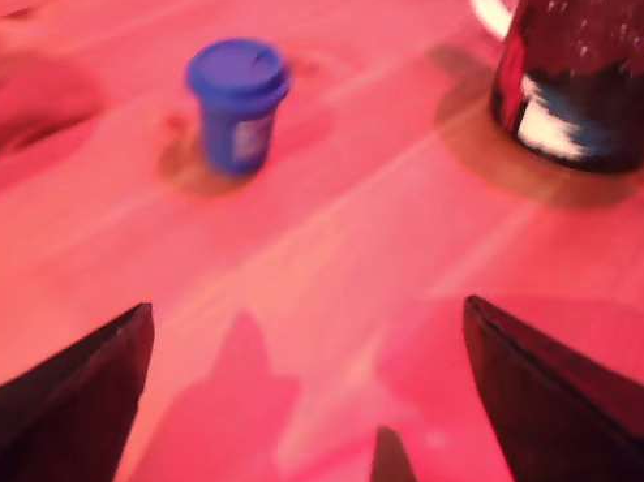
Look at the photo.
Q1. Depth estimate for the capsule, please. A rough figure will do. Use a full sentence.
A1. The capsule has a depth from the camera of 19 cm.

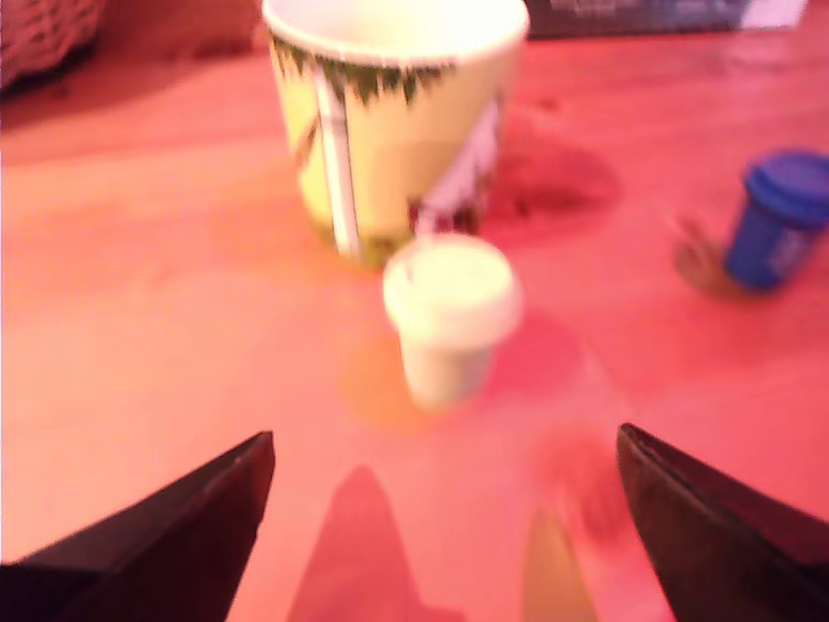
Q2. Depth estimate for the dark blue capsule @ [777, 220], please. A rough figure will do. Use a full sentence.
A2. The dark blue capsule @ [777, 220] has a depth from the camera of 19 cm.

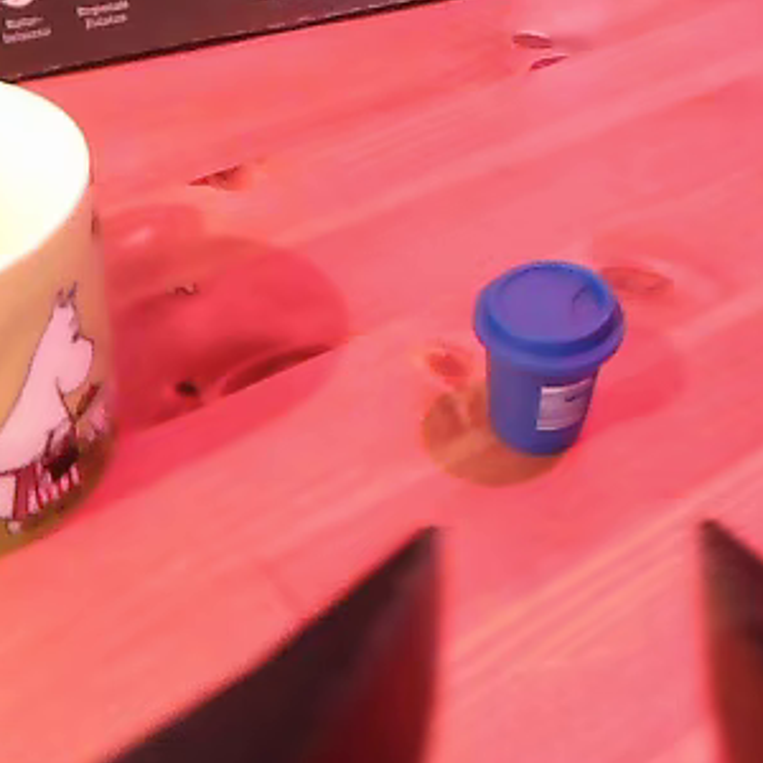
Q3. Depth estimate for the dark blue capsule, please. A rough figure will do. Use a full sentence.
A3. The dark blue capsule has a depth from the camera of 26 cm.

